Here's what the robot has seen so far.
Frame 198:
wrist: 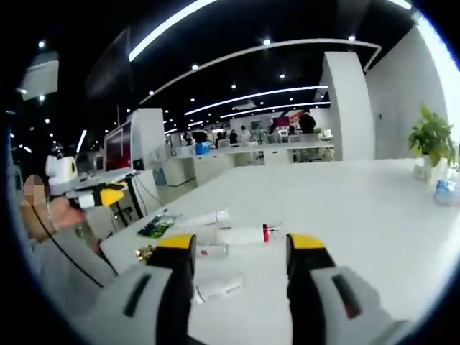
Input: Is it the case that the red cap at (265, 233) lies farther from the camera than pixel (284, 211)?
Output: No.
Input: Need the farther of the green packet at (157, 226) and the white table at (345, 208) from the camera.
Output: green packet
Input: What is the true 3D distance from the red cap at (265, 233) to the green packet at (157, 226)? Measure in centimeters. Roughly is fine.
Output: 37
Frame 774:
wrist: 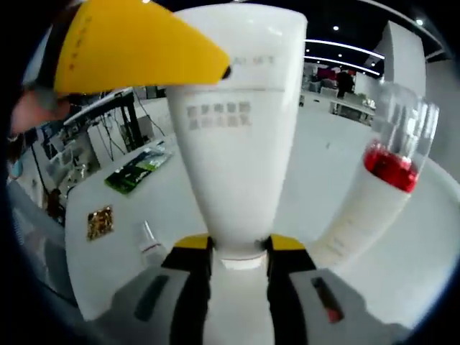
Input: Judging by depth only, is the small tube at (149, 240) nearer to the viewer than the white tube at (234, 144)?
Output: No.
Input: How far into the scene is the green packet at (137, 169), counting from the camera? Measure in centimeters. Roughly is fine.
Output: 28
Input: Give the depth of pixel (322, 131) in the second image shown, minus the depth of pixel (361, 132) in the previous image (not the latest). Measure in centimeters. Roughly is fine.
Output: -134
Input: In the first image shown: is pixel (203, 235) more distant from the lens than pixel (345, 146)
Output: No.
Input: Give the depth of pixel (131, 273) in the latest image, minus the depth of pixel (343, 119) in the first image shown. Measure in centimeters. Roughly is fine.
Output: -181
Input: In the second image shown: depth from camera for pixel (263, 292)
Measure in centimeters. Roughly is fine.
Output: 10
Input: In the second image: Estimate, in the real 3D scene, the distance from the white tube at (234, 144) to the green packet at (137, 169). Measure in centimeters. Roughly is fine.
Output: 32
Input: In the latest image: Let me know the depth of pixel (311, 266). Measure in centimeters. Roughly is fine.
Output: 6
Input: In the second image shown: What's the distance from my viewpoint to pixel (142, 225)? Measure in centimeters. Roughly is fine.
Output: 17
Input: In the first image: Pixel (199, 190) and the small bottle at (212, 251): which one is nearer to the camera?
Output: small bottle at (212, 251)
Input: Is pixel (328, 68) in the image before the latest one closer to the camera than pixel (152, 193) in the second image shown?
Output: No.
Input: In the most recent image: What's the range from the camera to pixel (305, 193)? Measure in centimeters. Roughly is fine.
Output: 22
